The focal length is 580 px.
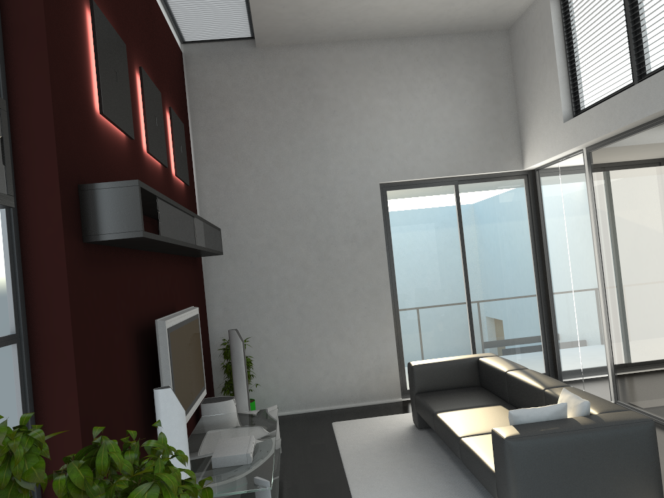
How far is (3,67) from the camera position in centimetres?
270

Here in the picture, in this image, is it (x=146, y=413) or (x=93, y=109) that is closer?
(x=93, y=109)

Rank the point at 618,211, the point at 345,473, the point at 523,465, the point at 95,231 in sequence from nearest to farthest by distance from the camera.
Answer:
the point at 95,231 → the point at 523,465 → the point at 345,473 → the point at 618,211

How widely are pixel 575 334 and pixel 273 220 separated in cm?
381

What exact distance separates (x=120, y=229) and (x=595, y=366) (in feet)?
17.6

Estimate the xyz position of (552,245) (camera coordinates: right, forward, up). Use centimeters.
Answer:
(270, 703, 4)

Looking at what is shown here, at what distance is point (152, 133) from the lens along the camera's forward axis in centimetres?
460

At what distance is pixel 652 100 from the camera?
4.67 m

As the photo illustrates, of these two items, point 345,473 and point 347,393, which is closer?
point 345,473

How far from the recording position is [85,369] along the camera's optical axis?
2.81 metres

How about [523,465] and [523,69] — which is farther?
[523,69]

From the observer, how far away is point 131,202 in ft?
9.78

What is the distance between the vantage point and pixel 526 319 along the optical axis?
7338 millimetres

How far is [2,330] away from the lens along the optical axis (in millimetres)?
2481

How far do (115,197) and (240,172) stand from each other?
13.4 feet

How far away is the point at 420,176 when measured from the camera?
23.5 ft

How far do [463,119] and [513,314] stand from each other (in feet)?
8.39

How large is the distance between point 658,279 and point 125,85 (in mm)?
4640

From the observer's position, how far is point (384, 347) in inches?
278

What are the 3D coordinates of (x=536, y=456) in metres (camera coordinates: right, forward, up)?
(1.16, 3.26, -1.18)

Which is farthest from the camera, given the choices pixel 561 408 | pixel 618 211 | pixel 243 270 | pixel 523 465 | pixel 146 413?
pixel 243 270

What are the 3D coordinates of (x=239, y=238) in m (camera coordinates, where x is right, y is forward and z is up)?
(-1.12, 6.98, 0.12)

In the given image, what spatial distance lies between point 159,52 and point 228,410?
353 cm
